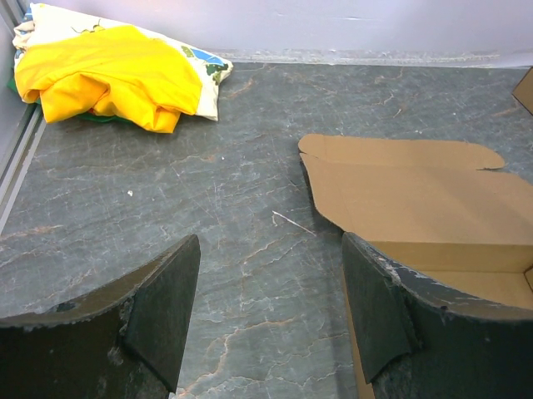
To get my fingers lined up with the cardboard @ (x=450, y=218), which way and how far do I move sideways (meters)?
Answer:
right by 0.249 m
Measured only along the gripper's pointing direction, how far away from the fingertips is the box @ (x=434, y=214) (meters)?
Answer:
approximately 0.187 m
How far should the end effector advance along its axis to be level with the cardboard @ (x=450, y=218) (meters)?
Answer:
approximately 0.179 m
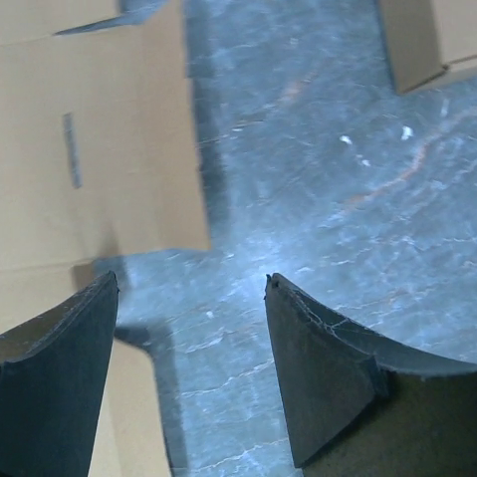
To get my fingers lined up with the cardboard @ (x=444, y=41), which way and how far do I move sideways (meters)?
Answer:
right by 0.155 m
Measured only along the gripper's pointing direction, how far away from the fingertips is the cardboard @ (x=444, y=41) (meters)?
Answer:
approximately 0.160 m
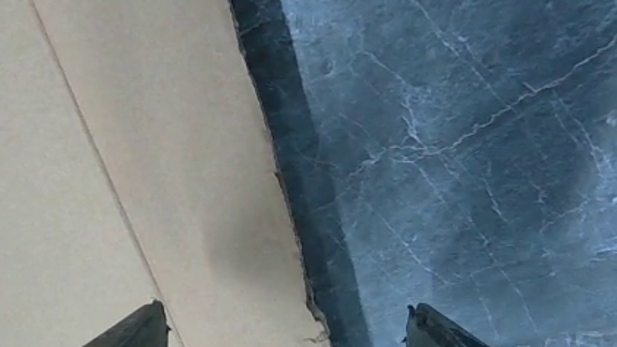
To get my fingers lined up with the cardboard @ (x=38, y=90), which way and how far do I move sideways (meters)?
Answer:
left by 0.069 m
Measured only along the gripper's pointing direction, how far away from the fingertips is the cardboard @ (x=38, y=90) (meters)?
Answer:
approximately 0.056 m
